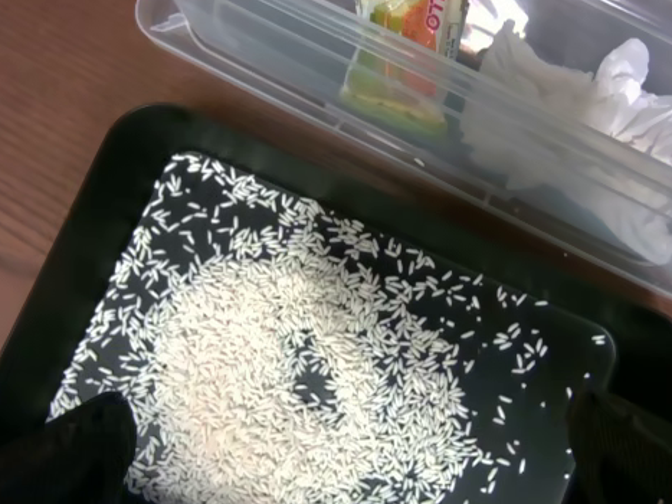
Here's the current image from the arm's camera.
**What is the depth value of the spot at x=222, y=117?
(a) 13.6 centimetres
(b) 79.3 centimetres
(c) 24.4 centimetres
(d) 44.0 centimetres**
(c) 24.4 centimetres

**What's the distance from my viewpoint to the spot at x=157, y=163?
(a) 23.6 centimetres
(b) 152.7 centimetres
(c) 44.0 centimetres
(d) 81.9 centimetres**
(a) 23.6 centimetres

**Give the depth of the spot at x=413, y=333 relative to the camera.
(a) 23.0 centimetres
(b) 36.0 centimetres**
(a) 23.0 centimetres

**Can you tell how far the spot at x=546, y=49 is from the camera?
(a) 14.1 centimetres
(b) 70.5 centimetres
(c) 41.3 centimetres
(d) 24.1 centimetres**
(d) 24.1 centimetres

